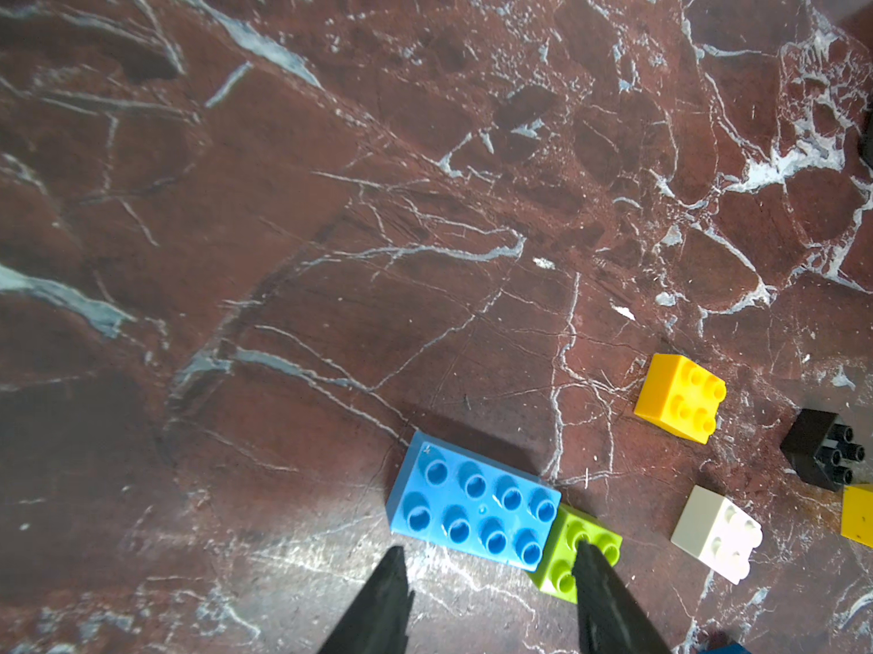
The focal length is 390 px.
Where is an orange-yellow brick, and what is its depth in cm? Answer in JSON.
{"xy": [682, 397], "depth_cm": 18.3}
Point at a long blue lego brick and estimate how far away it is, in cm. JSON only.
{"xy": [463, 503], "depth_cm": 14.7}
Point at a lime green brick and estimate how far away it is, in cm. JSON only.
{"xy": [574, 526], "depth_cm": 16.3}
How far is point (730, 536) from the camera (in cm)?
19.5
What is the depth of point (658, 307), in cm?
20.2
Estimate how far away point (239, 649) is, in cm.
13.8
